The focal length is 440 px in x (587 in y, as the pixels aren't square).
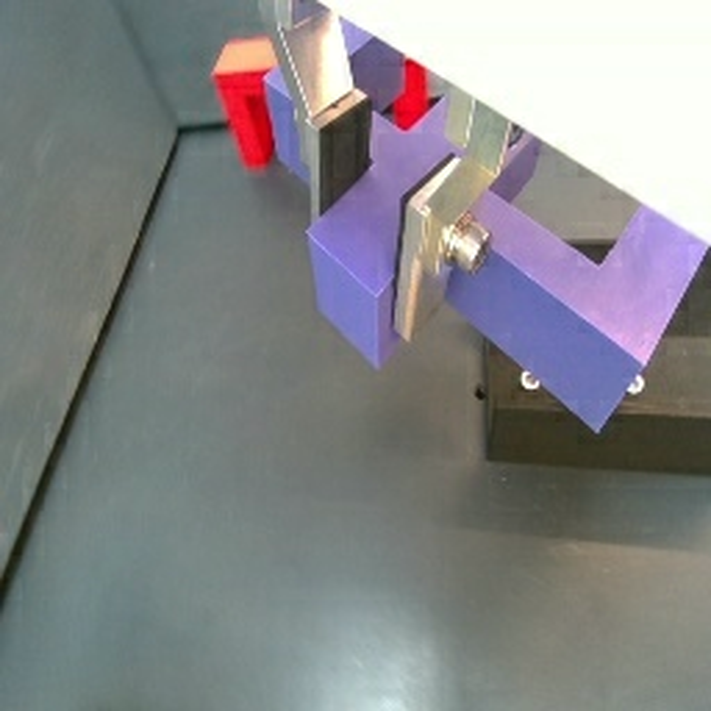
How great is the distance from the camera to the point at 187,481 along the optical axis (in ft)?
0.865

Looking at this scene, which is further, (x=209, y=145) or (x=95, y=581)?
(x=209, y=145)

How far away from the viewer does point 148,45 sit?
1.326 ft

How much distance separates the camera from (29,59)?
333 millimetres

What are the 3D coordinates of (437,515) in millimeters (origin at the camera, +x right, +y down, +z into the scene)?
(47, 62, 229)

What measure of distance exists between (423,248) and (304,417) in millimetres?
160

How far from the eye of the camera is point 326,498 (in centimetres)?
24.3

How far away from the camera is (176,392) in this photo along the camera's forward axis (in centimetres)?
29.3

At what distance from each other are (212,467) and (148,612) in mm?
67

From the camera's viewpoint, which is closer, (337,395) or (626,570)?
(626,570)

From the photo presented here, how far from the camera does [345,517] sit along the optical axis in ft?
0.778

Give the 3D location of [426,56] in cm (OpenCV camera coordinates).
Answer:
(1.5, -4.2, 8.0)

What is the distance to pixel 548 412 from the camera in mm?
193

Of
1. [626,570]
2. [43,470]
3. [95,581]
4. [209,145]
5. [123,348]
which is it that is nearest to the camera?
[626,570]

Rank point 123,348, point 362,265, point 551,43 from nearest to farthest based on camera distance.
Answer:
point 551,43 < point 362,265 < point 123,348

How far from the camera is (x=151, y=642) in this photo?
0.229m

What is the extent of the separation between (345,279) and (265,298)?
0.582 ft

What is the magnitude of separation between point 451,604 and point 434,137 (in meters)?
0.160

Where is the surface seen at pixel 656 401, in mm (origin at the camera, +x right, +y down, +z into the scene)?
(161, 17, 224)

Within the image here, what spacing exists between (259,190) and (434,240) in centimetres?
27.1

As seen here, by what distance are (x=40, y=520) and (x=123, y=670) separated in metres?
0.101

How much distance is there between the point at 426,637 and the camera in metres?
0.206

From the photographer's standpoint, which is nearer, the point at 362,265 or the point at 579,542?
the point at 362,265
